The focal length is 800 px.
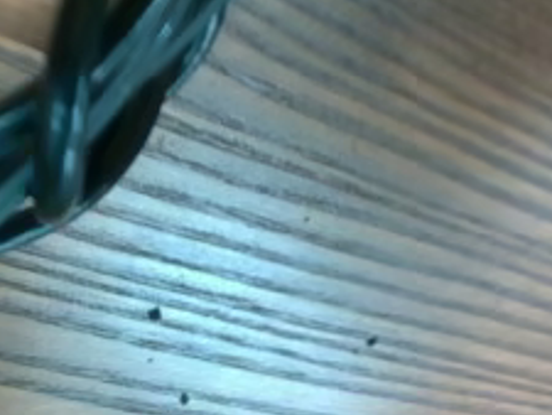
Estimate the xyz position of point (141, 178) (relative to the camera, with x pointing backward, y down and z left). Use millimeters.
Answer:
(-161, -6, 28)

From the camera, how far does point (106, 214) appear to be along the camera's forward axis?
0.162 m

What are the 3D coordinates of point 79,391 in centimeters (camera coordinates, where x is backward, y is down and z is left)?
(-19.6, 4.7, 4.9)

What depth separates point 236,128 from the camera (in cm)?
16.3

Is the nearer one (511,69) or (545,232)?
(511,69)

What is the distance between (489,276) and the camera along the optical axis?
0.765ft

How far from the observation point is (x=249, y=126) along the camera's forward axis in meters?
0.164

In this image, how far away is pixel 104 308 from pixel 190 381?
42 mm

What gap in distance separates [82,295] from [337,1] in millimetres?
82

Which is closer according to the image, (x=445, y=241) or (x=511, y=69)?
(x=511, y=69)

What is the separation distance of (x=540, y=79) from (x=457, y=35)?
29 mm

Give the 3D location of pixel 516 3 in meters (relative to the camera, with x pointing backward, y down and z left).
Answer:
(-0.173, -0.041, -0.047)

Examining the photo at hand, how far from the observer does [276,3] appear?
0.487ft

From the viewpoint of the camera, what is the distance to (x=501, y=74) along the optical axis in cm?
18.5

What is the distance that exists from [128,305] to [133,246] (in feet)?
0.059

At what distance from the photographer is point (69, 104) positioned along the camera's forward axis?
103mm

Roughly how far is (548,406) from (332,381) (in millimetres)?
100

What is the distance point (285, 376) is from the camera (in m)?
0.227

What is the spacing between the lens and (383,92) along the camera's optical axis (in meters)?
0.173

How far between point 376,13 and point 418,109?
0.029 meters
